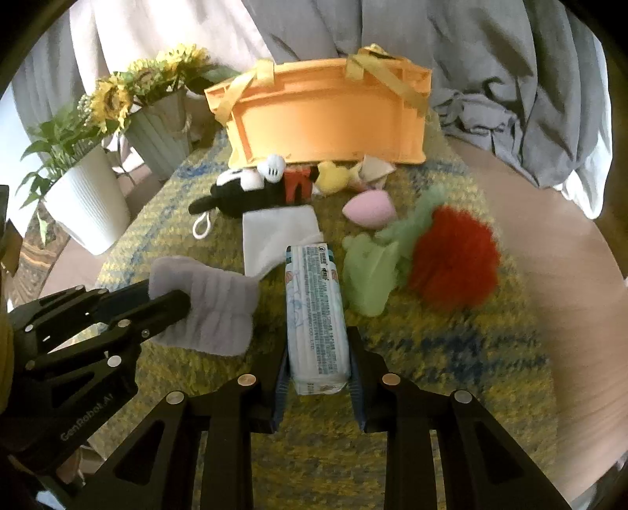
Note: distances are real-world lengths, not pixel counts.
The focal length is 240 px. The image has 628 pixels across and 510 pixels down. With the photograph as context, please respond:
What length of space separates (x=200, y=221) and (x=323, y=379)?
0.846 ft

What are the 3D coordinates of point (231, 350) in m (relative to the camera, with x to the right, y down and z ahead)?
(-0.056, 0.053, 0.146)

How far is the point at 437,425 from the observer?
6.1 centimetres

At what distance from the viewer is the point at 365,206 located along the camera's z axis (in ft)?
0.706

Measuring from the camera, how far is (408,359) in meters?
0.151

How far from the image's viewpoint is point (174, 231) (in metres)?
0.272

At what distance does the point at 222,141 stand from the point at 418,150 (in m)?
0.395

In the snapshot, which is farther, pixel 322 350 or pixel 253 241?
pixel 253 241

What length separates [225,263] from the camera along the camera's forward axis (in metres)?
0.225

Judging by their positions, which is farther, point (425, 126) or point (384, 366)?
point (425, 126)

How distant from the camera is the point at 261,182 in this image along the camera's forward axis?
0.234 m

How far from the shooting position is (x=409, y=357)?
15.2 cm

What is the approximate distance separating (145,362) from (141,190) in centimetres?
40.8

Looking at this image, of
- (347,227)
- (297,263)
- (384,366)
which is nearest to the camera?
(384,366)

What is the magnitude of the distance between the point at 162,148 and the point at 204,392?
1.392ft

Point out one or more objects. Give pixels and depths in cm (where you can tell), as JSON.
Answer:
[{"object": "black mouse plush", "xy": [251, 188], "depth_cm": 22.8}, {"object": "pink sponge", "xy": [369, 208], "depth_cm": 21.3}, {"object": "sunflower vase", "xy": [161, 126], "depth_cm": 30.8}, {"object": "orange basket", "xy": [334, 114], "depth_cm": 26.0}, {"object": "green cloth", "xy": [369, 271], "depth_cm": 14.6}, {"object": "round wooden table", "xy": [569, 275]}]

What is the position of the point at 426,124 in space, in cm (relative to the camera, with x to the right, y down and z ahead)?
(21.2, -28.3, 37.5)

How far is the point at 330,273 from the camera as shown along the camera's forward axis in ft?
0.378
